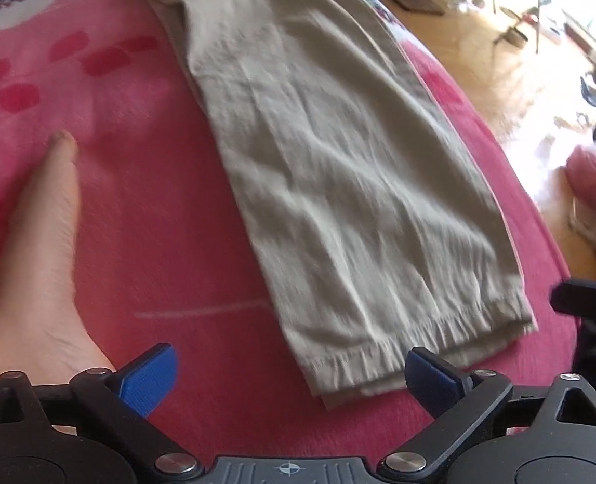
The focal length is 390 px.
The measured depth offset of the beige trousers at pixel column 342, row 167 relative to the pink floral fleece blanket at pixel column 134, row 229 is 3.7cm.
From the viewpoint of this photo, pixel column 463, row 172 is 25.0cm away.
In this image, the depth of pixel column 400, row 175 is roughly 24.5cm.
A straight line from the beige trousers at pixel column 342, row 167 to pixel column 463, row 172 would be 8.9cm long.
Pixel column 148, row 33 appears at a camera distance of 28.6cm.
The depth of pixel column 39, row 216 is 17.6cm.
